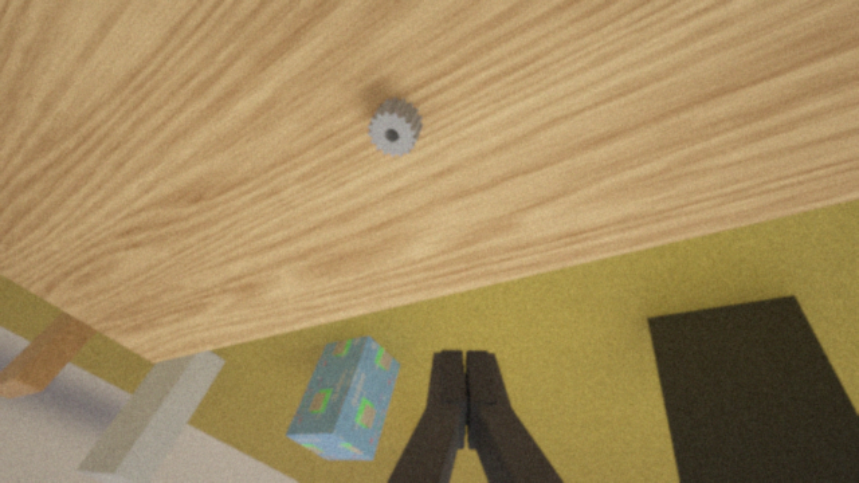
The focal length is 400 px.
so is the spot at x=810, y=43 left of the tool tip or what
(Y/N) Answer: N
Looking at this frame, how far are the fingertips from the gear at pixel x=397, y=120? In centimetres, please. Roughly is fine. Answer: 15 cm
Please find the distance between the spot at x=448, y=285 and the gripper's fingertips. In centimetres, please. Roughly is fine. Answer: 21 cm
